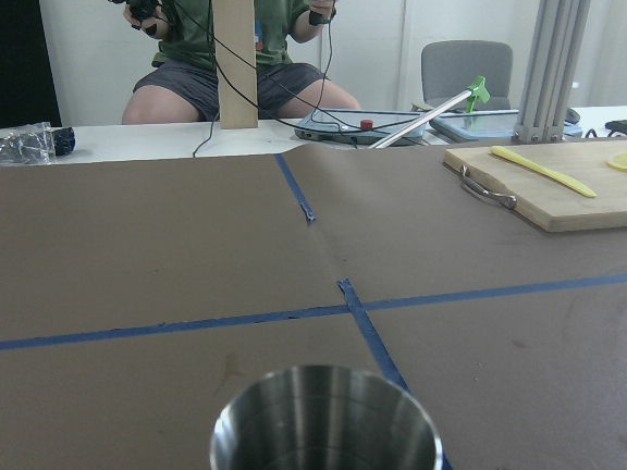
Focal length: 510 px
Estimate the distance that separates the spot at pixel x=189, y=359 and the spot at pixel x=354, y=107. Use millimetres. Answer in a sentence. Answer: The distance separating the spot at pixel x=189, y=359 and the spot at pixel x=354, y=107 is roughly 1320 mm.
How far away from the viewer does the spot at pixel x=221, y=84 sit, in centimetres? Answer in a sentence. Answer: Relative to the camera, the spot at pixel x=221, y=84 sits at a depth of 123.4 cm.
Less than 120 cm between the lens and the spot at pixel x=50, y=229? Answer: Yes.
